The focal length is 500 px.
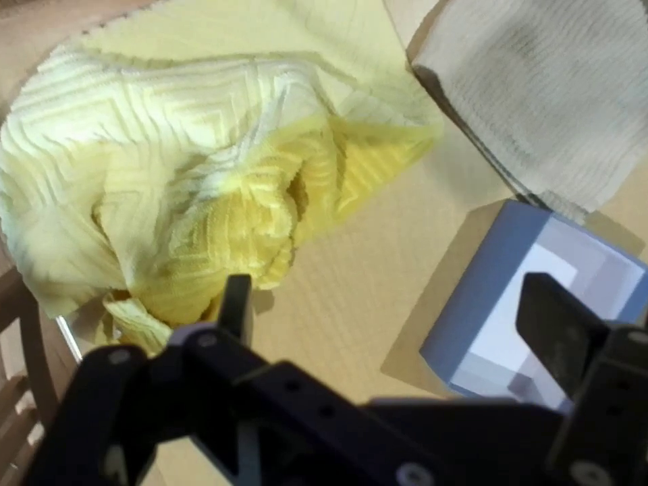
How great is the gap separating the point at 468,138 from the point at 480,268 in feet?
0.351

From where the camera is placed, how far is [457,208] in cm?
41.3

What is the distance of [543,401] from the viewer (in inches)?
18.88

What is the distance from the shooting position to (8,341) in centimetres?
59.7

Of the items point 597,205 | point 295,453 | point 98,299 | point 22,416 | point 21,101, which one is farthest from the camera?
point 22,416

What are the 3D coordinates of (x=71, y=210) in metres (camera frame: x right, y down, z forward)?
(-0.172, -0.022, 0.329)

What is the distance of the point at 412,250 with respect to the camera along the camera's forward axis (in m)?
0.414

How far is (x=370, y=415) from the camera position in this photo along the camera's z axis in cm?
8.1

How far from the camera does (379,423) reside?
0.079m

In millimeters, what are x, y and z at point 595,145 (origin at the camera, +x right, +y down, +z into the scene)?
(223, -80, 422)

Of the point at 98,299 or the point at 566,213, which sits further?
the point at 566,213

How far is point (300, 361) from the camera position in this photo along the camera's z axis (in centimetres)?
41.7

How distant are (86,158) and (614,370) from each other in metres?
0.329

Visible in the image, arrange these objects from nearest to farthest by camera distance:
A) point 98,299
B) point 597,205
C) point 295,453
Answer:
point 295,453 < point 98,299 < point 597,205

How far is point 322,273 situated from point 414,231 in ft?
0.271

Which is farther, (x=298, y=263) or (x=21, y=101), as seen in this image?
(x=298, y=263)

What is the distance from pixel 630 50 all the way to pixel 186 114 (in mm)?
347

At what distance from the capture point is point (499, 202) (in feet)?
1.376

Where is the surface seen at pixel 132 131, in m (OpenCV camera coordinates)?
(-0.130, -0.076, 0.330)

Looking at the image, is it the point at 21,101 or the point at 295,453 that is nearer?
the point at 295,453

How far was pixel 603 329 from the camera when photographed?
123 mm

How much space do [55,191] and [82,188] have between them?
1.8cm

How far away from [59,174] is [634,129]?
0.449 m
